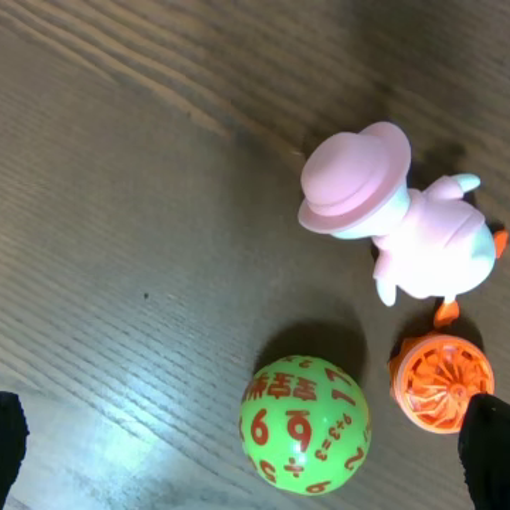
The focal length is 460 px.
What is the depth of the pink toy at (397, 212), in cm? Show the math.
Actual span ≈ 10.3 cm
Endpoints: (316, 149), (482, 279)
Span in pixels = √((482 − 316)² + (279 − 149)²) = 211 px
Distance = focal length × actual span / span in pixels = 460 × 10.3 / 211 = 22.5 cm
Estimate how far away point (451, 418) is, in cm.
24.0
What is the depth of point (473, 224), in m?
0.221
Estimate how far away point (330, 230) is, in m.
0.220
